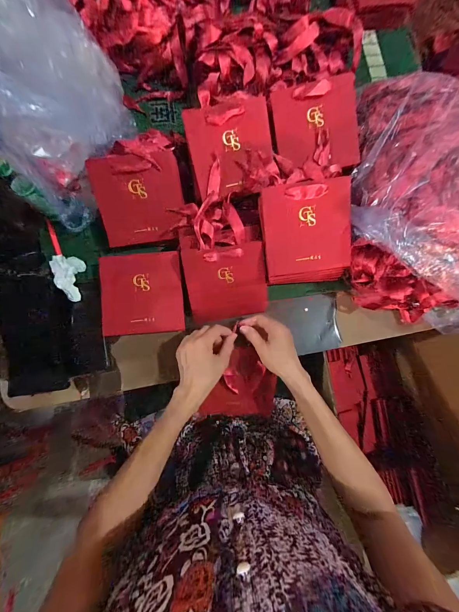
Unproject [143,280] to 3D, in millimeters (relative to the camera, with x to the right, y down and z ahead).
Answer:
(-152, -44, 438)

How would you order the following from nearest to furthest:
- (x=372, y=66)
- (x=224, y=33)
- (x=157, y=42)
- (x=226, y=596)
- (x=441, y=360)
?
(x=226, y=596), (x=224, y=33), (x=157, y=42), (x=372, y=66), (x=441, y=360)

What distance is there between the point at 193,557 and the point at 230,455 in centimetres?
20.1

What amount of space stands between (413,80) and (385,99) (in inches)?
1.58

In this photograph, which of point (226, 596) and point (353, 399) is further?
point (353, 399)

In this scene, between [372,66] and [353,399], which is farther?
[353,399]

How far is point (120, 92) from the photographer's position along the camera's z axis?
1.472 feet

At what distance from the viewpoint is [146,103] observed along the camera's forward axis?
1.742ft

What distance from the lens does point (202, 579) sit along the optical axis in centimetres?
21.7

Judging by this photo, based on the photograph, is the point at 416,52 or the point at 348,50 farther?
the point at 416,52

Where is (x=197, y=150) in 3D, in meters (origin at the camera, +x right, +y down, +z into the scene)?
(-0.053, -0.259, 0.413)

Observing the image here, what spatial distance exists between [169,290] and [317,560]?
0.390 metres

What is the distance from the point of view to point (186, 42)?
47.4 centimetres

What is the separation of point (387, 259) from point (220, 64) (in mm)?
456

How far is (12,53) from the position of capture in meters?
0.353

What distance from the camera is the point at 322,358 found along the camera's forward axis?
0.565 metres

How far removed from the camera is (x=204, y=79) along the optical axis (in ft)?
1.559

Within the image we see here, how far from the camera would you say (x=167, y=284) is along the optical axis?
0.442m

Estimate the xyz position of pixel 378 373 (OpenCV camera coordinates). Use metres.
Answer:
(0.505, 0.229, 0.844)

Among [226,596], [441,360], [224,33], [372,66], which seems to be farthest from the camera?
[441,360]

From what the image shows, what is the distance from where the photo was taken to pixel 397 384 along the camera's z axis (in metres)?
0.792

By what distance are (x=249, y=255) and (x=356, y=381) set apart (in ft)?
1.899

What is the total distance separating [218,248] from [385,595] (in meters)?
0.441
